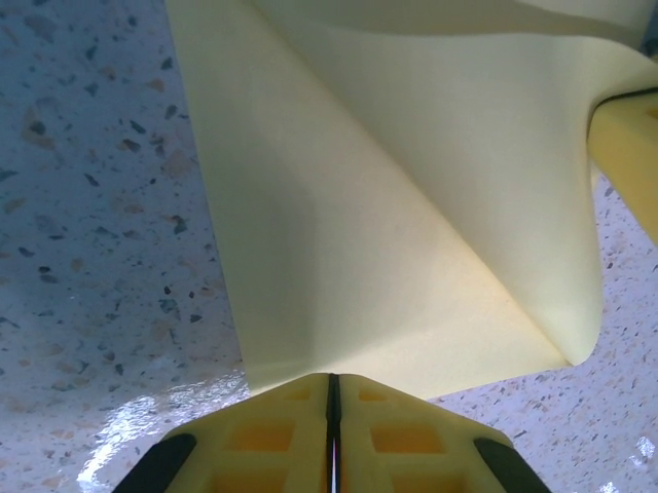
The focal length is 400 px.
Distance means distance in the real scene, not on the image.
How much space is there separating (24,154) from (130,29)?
25 mm

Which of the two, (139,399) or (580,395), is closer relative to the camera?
(139,399)

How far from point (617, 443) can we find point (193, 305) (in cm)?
20.4

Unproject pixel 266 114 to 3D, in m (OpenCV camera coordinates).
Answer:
(-0.011, -0.023, 0.070)

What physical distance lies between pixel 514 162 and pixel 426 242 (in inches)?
1.04

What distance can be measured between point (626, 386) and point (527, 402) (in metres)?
0.053

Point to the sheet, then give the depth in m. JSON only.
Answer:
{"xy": [391, 205], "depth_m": 0.085}

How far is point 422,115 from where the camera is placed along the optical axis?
0.256 ft

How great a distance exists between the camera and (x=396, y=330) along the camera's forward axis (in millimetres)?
103

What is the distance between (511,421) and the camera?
0.470ft

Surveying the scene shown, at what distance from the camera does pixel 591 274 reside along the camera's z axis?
11.7 centimetres

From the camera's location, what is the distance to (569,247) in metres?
0.107

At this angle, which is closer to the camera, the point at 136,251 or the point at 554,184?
the point at 136,251

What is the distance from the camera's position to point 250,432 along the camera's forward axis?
0.225 ft

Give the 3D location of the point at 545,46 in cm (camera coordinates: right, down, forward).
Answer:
(4.3, -4.0, 7.9)

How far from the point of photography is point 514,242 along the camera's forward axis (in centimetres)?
10.0

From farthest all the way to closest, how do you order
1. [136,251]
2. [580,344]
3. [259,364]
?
[580,344]
[259,364]
[136,251]

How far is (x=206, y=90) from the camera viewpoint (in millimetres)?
65
